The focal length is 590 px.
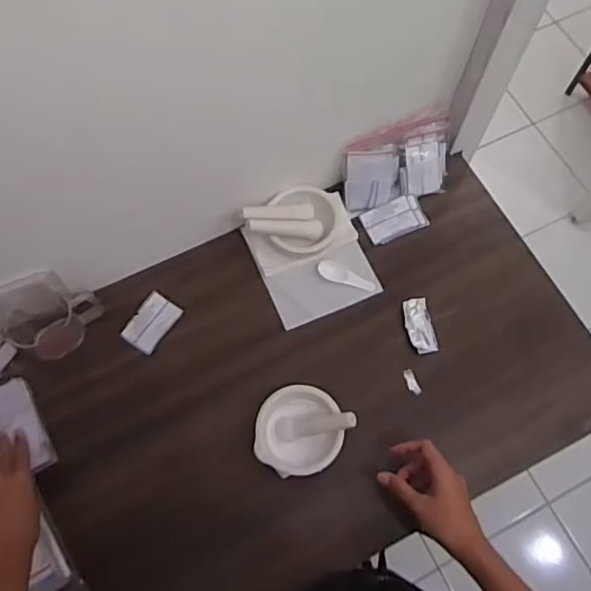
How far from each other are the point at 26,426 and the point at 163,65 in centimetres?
45.5

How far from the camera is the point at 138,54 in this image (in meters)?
0.67

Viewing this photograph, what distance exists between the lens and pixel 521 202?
179.9cm

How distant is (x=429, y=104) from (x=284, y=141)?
7.81 inches

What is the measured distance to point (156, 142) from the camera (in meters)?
0.72

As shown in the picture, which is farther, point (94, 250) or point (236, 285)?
point (236, 285)

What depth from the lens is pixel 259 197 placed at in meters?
0.81

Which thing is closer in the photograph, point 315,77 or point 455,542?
point 455,542

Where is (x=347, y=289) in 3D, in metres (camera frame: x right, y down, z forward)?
(0.070, -0.009, 0.802)

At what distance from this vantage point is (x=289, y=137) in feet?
2.55

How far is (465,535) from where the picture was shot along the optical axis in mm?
588

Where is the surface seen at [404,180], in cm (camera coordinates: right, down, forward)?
(15.5, -16.3, 84.0)

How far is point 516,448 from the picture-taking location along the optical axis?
0.71 m

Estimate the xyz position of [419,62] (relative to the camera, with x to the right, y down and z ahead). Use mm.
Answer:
(152, -287, 728)

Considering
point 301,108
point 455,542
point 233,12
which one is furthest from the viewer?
point 301,108

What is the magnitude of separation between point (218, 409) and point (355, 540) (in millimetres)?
232

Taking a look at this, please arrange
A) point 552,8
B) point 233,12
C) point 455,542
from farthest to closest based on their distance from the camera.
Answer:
point 552,8, point 233,12, point 455,542

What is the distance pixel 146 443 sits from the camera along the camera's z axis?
75.3 cm

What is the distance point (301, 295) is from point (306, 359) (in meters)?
0.09

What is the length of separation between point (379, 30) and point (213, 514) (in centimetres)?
61.8

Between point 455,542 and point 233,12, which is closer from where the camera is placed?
point 455,542

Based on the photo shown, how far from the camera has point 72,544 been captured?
69.0 cm

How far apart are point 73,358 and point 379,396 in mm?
398
